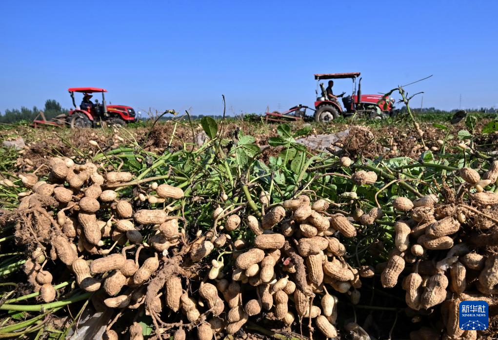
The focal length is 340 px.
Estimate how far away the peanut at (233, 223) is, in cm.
45.8
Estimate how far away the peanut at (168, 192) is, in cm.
47.7
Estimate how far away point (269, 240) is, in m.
0.420
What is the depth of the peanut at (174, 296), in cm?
44.1
